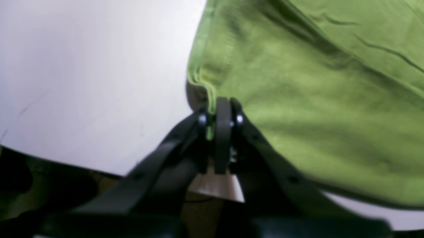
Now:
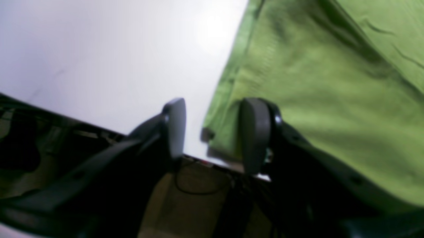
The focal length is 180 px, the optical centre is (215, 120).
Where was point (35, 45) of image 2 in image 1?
out of view
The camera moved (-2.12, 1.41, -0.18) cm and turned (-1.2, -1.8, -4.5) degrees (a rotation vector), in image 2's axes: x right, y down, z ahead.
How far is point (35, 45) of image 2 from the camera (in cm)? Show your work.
Match in image 1: out of view, so can't triangulate
Depth by eye ~ 12.1 cm
